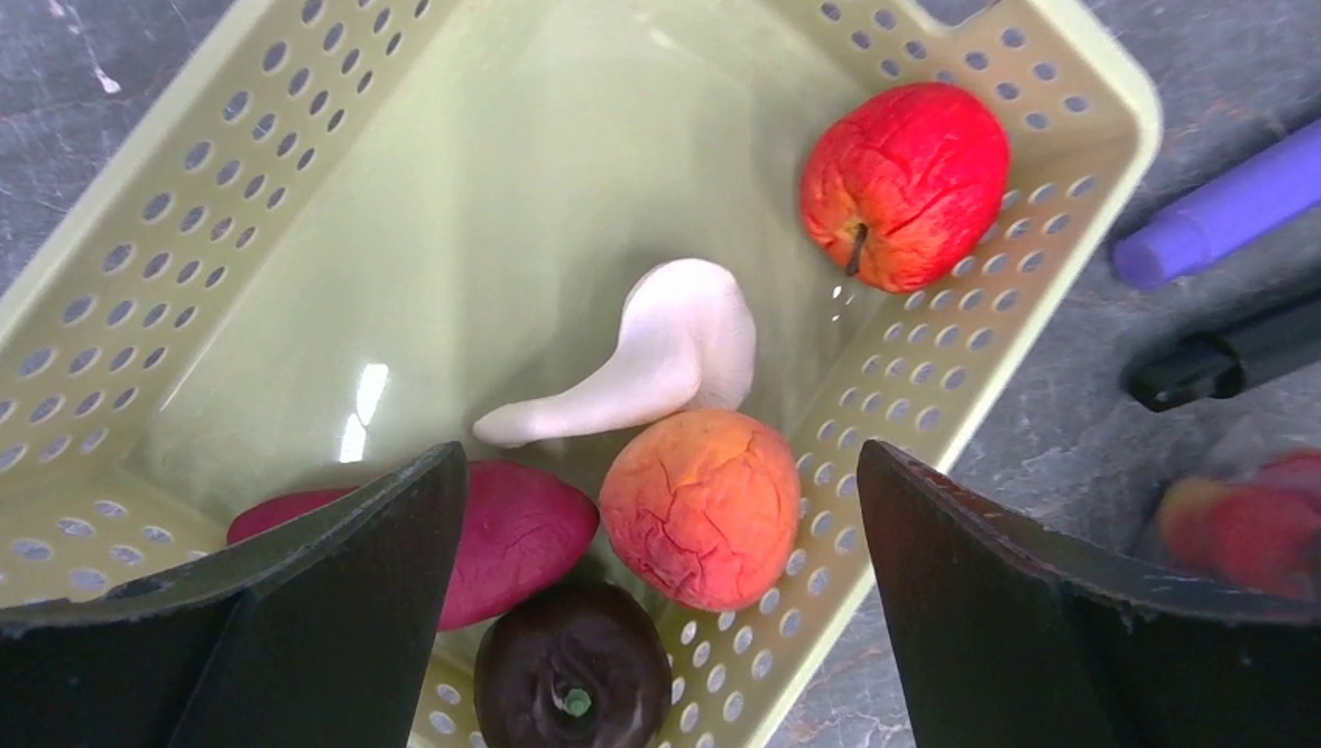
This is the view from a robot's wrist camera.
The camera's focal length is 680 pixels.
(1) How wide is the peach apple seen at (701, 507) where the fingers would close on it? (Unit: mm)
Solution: 61
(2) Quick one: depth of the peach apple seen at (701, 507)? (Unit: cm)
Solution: 19.4
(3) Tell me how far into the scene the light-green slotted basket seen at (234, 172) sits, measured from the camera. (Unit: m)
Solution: 0.174
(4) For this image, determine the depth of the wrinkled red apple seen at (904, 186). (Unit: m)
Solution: 0.201
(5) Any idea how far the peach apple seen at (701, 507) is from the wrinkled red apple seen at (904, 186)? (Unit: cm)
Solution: 11.3
